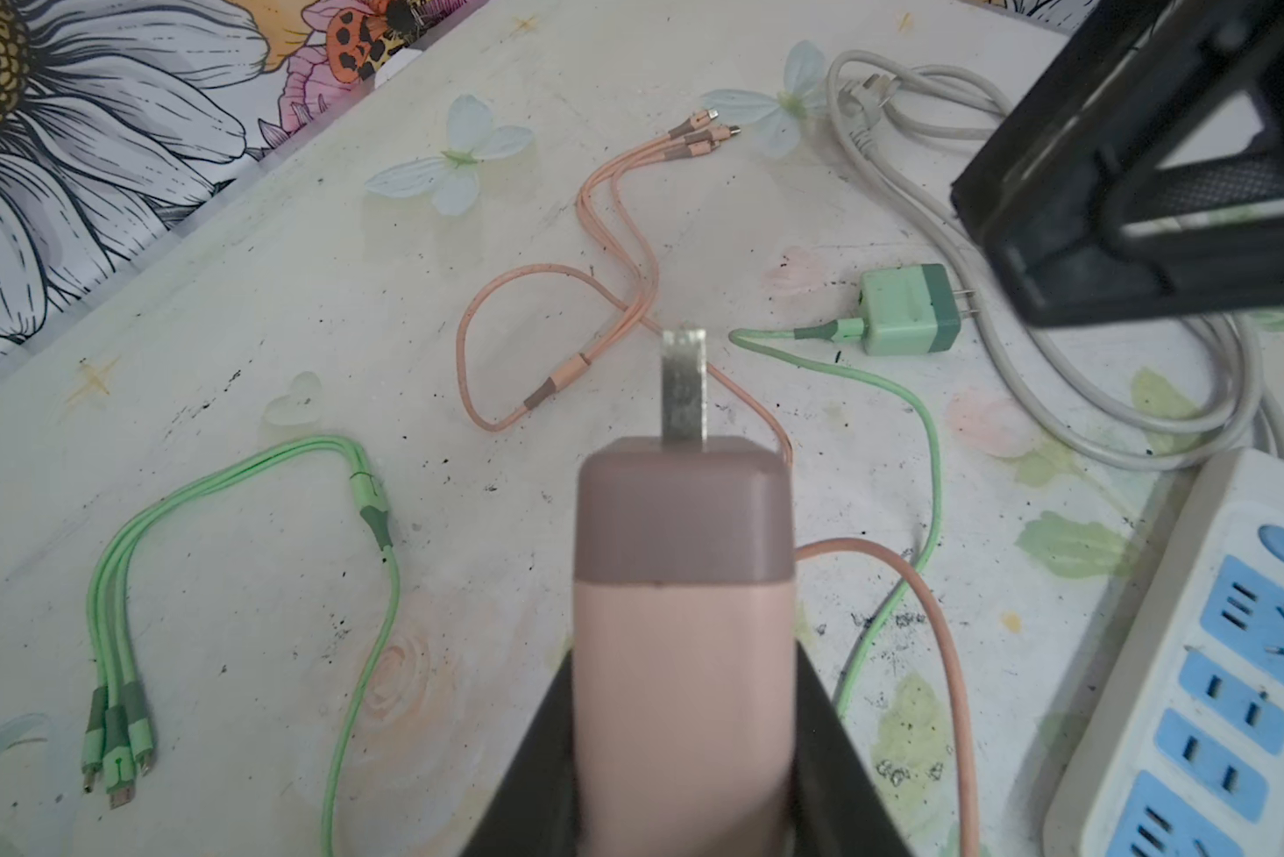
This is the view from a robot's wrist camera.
Question: In the camera's image, would moving the white power strip straight to the left head it toward the plug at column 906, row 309?
Answer: Yes.

Question: Is it correct to say that the white power strip sits farther from the camera than the plug?
Answer: No.

Question: Is a small rightward camera yaw a good way to centre the plug?
Answer: Yes.

Question: If a robot cleared objects in order of distance from the camera, farthest first, would the plug be cleared before the white power strip?
Answer: Yes.

